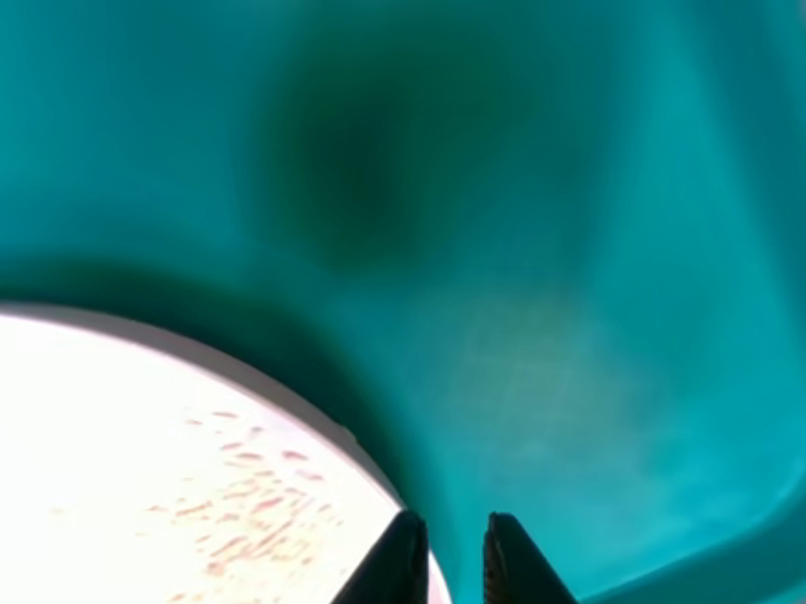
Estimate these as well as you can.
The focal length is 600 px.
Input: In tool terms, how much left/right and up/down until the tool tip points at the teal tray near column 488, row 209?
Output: right 0.7 centimeters, then up 4.2 centimeters
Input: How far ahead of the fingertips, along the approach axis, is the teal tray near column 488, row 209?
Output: 5.1 centimeters
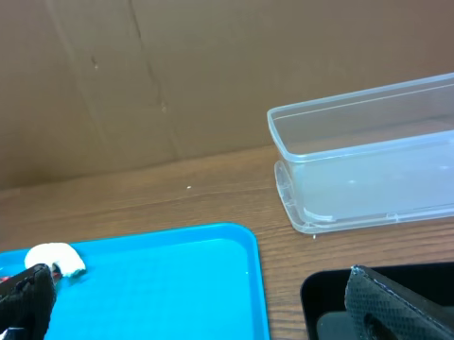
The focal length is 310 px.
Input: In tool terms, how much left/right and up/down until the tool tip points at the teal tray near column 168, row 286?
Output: left 3.5 centimeters, then down 19.0 centimeters
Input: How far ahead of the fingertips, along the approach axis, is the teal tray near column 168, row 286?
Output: 18.4 centimeters
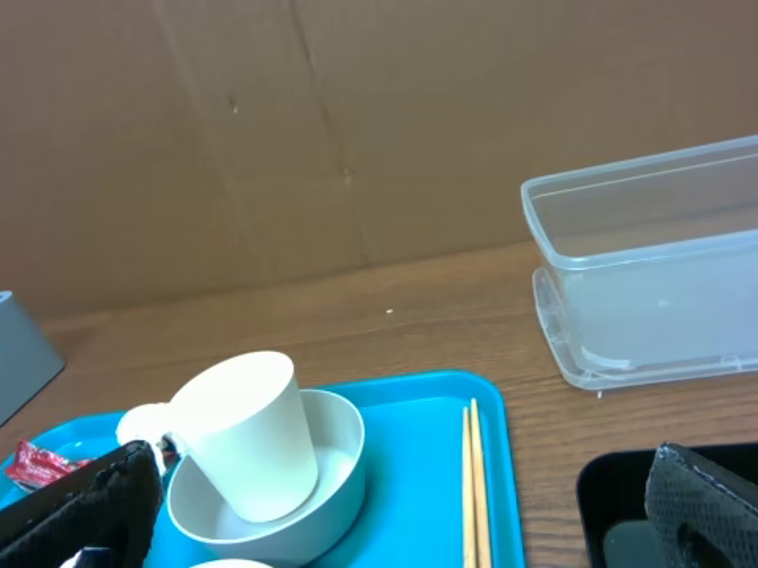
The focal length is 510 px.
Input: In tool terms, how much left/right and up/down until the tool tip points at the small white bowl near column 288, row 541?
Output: left 6.0 centimeters, then down 16.4 centimeters
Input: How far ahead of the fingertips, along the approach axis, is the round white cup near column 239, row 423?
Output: 14.4 centimeters
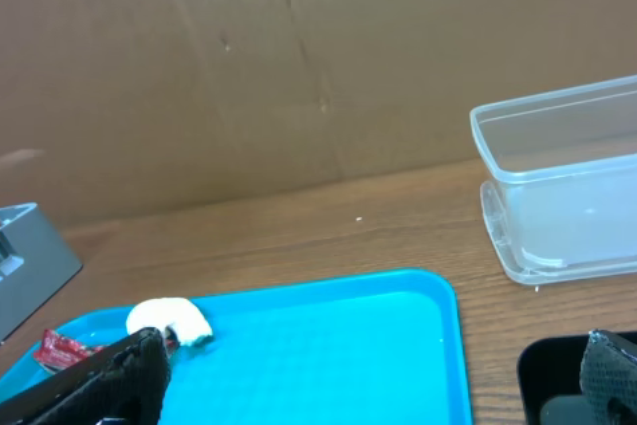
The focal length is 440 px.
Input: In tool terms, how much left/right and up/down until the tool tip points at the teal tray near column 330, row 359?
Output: left 3.5 centimeters, then down 19.0 centimeters
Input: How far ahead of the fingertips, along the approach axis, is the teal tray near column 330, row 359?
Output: 18.4 centimeters
